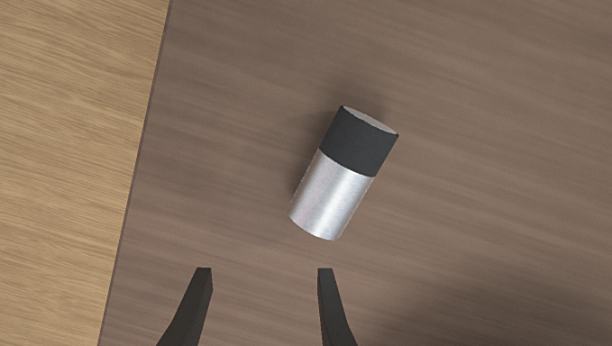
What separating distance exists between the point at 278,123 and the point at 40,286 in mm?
1055

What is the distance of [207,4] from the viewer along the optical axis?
156 mm

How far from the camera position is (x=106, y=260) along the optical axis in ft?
3.050

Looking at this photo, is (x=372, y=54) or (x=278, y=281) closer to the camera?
(x=372, y=54)

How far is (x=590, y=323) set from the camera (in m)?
0.214

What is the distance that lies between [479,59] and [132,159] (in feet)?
2.679

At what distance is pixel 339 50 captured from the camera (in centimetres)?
16.4

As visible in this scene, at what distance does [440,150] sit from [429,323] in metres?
0.093

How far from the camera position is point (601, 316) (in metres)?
0.213

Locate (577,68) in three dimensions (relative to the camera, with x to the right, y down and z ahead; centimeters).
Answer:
(11.0, -4.2, 17.1)

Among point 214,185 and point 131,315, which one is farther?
point 131,315

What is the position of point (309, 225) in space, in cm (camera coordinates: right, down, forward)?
(0.1, 2.1, 16.2)

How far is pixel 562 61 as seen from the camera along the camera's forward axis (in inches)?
6.68

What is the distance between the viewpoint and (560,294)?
208 mm

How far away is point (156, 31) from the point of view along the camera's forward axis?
30.19 inches

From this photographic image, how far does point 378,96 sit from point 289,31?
0.149ft
